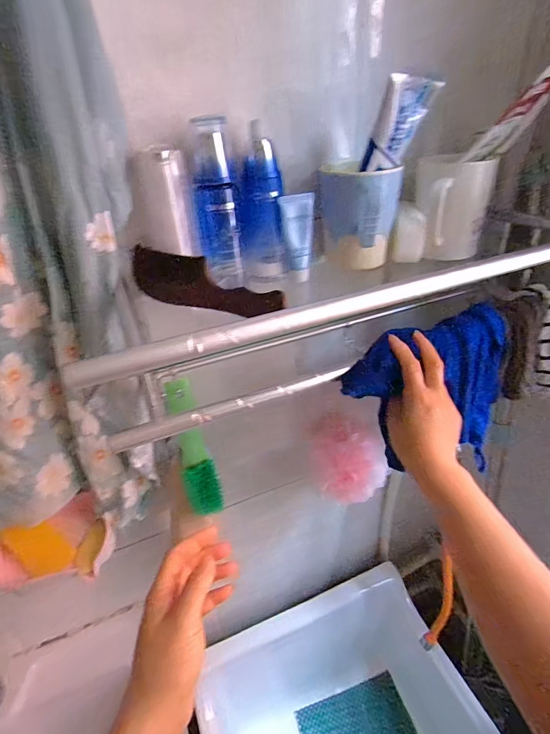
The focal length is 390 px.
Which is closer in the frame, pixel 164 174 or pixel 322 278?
pixel 164 174

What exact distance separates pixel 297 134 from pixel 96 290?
0.269 metres

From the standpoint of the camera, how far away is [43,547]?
1.559 feet

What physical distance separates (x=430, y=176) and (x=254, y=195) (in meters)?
0.200

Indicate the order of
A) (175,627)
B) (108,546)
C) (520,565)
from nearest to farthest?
(175,627) → (520,565) → (108,546)

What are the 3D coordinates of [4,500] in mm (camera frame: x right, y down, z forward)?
(-299, 148, 428)

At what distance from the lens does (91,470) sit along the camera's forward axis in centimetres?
46.1

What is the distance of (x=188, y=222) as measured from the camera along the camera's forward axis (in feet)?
1.267

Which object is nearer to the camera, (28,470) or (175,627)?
(175,627)

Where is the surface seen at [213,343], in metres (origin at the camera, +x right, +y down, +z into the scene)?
(-0.044, -0.017, 0.277)

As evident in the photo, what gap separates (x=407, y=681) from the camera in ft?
2.979

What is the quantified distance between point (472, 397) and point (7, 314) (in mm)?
532

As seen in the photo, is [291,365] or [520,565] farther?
[291,365]

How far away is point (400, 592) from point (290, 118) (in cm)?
96.8

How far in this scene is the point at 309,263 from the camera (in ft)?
1.427

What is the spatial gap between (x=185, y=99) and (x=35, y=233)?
189 millimetres

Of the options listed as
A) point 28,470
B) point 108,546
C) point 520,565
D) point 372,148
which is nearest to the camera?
point 520,565

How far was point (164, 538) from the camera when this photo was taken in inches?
28.94

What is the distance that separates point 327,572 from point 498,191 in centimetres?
83.8

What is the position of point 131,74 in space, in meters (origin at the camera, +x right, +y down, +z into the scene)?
(-0.127, -0.258, 0.343)

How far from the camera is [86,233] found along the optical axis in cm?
33.7

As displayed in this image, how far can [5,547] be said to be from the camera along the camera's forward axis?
18.43 inches

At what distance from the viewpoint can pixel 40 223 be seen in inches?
13.54
